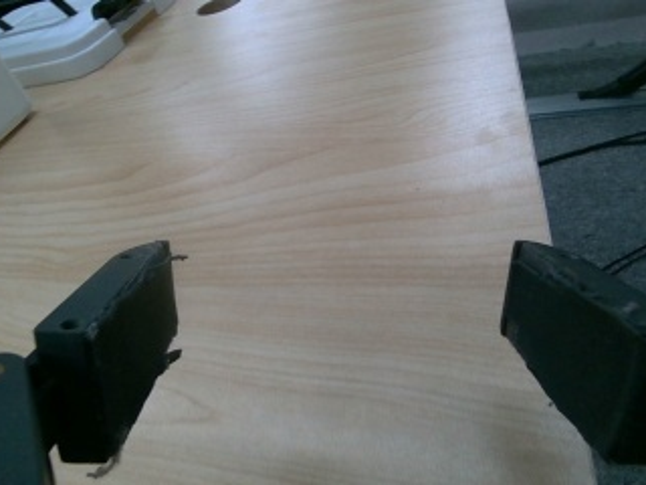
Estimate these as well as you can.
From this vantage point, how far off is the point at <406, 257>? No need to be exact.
The depth is 16 centimetres.
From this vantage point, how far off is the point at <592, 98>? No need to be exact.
The depth is 121 centimetres.
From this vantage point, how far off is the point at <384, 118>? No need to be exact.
The depth is 22 centimetres.
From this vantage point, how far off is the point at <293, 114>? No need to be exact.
The depth is 25 centimetres.
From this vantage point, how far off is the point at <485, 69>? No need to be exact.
The depth is 23 centimetres.
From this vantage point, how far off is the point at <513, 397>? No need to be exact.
The depth is 12 centimetres.
